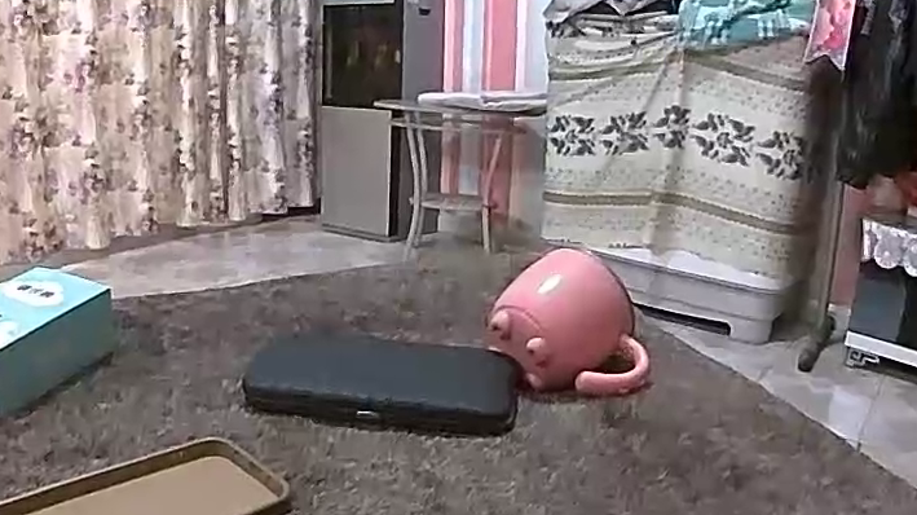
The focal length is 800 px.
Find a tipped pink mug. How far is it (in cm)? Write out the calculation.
Pixel: (564, 322)
Edges: (521, 271), (622, 397)
Apparent size = √((622 - 521)² + (397 - 271)²) = 161 px
Actual size ≈ 9.8 cm
Distance = focal length × actual size / apparent size = 800 × 9.8 / 161 = 48.7 cm
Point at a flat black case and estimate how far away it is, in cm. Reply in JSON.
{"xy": [383, 387], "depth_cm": 45.0}
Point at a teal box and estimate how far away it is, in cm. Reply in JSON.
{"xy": [18, 338], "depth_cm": 43.2}
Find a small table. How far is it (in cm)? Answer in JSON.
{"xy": [470, 113], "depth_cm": 255.8}
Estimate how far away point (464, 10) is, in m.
2.82
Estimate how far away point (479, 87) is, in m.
2.89
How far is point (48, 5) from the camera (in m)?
2.28
